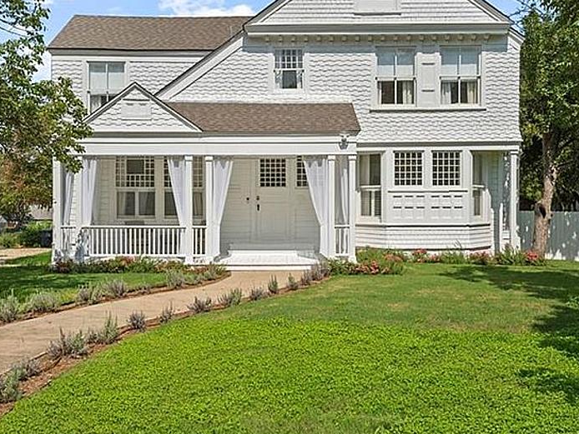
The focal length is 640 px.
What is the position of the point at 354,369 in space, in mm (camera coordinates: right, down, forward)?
(690, 1630, 6901)

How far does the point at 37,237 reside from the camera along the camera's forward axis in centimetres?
3798

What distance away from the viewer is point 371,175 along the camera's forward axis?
20.8m

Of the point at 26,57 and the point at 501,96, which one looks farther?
the point at 501,96

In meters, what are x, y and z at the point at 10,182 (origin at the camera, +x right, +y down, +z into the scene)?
(-16.82, -2.12, 38.66)

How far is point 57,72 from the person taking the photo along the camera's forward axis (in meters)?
21.0

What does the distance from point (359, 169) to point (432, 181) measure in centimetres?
235

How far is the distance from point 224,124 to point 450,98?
737cm

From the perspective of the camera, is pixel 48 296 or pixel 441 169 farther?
pixel 441 169

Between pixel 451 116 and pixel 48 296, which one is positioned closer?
pixel 48 296

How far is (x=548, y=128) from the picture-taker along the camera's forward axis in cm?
2199

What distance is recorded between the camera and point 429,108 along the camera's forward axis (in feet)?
65.9

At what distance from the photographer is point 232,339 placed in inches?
332

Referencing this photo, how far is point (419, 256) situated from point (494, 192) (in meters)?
3.89

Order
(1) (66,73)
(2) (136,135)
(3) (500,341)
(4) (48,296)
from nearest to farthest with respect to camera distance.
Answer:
(3) (500,341) → (4) (48,296) → (2) (136,135) → (1) (66,73)

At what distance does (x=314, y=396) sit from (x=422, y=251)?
1420 cm

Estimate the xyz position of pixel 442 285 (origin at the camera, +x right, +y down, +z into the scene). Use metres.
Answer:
(3.27, 1.46, 13.80)

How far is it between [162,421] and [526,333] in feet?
17.8

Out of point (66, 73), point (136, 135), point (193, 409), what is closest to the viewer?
point (193, 409)

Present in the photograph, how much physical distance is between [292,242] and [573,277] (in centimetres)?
794

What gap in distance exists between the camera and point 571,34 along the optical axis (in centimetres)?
1068

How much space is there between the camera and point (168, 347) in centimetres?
805

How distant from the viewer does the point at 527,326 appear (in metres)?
9.28
